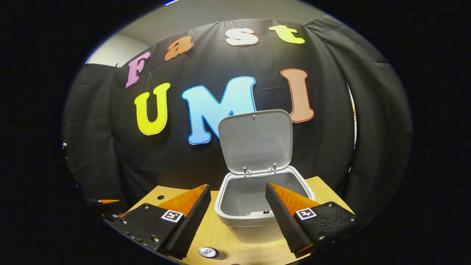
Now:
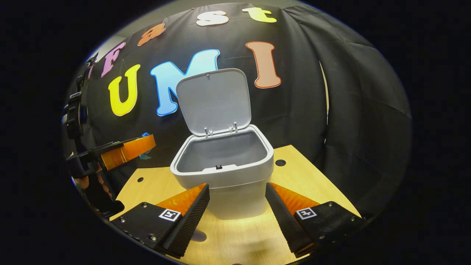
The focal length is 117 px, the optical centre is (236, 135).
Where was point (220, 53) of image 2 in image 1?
[256, 82]
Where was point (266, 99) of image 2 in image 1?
[299, 133]
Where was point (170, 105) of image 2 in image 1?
[204, 135]
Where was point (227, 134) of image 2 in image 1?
[266, 174]
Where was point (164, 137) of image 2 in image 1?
[195, 165]
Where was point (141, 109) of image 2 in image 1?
[171, 132]
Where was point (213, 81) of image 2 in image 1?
[258, 122]
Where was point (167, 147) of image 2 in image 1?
[196, 173]
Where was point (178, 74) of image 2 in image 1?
[212, 102]
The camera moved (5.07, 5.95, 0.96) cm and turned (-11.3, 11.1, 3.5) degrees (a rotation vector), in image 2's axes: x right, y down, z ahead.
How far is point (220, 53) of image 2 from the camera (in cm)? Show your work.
Match in image 1: (256, 82)
Lens distortion: too large to triangulate
Depth ≈ 38.6 cm
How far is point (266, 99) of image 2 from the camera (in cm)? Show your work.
Match in image 1: (299, 133)
Lens distortion: too large to triangulate
Depth ≈ 50.4 cm
